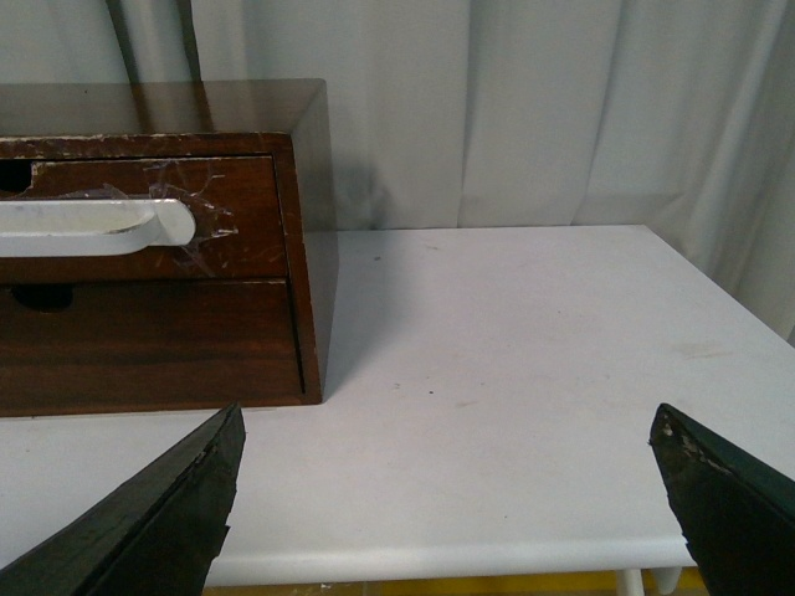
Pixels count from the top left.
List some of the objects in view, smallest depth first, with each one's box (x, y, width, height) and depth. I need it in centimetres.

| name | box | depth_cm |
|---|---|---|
| dark wooden drawer cabinet | [0, 81, 337, 335] | 34.0 |
| white curtain | [0, 0, 795, 345] | 60.7 |

